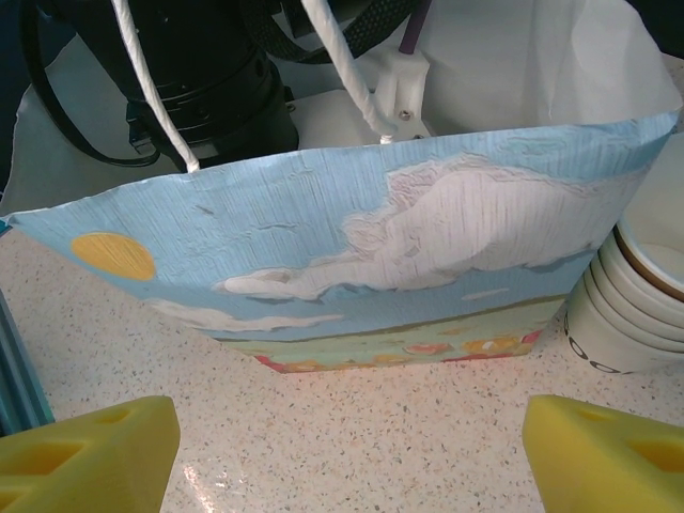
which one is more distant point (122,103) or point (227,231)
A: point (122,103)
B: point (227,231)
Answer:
A
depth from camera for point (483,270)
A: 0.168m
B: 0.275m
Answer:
A
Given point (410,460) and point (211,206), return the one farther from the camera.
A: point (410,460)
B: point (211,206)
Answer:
A
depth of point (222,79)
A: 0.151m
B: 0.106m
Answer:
A
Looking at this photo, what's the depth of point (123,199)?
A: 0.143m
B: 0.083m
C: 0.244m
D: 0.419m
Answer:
A
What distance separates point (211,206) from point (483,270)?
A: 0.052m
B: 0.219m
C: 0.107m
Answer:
C
